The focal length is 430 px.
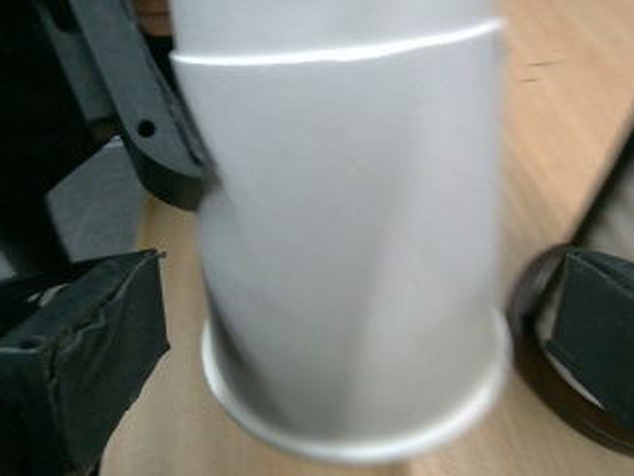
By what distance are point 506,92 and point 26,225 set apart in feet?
1.484

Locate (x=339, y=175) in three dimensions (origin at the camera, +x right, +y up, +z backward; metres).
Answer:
(0.004, 0.010, -0.069)

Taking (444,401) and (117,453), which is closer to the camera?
(444,401)

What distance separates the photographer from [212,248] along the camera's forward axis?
0.282 ft

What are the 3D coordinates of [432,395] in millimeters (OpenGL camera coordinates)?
(24, -33, -90)

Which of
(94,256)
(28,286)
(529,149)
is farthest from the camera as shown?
(94,256)

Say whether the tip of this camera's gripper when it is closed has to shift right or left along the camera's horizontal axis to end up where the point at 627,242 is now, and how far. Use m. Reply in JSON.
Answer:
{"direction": "right", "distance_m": 0.087}

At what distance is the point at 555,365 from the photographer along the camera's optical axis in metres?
0.184

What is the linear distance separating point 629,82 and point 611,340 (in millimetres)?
342

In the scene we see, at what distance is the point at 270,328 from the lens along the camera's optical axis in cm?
8.6

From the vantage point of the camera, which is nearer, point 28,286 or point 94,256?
point 28,286

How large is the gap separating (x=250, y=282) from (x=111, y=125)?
0.121 feet

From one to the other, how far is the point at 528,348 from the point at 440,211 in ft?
0.486

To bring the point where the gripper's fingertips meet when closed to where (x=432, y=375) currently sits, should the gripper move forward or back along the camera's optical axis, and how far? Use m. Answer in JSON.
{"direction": "back", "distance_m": 0.024}

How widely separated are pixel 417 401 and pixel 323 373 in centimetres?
2.1

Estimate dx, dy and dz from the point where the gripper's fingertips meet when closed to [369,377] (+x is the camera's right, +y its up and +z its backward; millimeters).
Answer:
(1, -21, 26)

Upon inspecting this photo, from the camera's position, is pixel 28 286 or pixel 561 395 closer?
pixel 561 395

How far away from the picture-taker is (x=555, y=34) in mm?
377

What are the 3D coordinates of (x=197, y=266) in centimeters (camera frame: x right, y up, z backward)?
(-7.0, -1.7, -25.1)

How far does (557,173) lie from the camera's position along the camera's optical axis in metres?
0.273

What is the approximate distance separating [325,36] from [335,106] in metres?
0.010

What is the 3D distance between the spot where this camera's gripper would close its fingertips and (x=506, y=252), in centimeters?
15.9

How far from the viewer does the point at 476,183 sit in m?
0.078

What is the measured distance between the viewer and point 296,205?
0.237ft

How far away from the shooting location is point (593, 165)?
27.5cm

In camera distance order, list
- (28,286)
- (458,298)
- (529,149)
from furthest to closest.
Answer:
(28,286) → (529,149) → (458,298)

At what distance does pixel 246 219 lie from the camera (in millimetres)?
76
